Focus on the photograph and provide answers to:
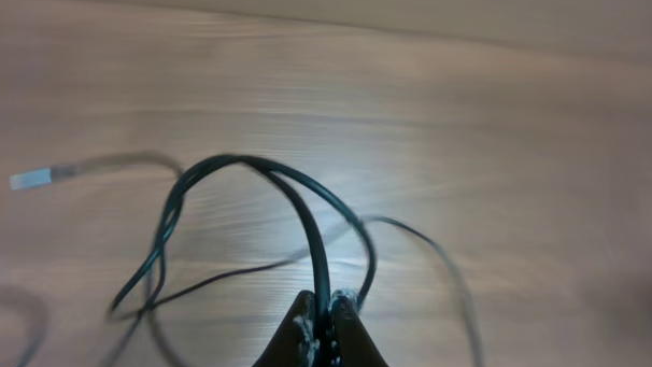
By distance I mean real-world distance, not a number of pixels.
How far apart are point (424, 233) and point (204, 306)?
1.047ft

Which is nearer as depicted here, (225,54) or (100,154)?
(100,154)

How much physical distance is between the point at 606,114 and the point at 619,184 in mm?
132

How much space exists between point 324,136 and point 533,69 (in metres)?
0.411

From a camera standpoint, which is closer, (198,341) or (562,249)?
(198,341)

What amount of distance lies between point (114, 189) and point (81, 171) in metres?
0.049

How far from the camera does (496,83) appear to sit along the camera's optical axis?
60.2 centimetres

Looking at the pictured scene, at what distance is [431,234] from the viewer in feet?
1.698

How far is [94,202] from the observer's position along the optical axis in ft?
1.470

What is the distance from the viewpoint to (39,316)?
409 mm

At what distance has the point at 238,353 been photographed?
43.6 centimetres

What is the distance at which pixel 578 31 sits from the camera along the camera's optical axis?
602 millimetres

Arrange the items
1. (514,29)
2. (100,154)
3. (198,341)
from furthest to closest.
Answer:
1. (514,29)
2. (100,154)
3. (198,341)

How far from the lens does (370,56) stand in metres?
0.571

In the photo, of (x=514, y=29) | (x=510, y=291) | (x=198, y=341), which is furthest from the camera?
(x=514, y=29)

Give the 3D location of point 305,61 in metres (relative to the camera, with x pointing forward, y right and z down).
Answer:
(0.548, -0.033, -0.190)

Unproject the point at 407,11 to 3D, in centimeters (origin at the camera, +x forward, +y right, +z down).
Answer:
(55.2, 12.9, -27.2)

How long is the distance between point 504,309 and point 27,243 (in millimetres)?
643

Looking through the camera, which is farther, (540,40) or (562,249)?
(540,40)

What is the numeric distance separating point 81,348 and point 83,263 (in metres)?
0.099

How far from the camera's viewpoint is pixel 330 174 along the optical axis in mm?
512

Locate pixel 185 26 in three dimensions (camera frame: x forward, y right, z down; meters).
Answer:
(0.527, -0.211, -0.237)

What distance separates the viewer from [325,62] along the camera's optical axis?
1.815 ft
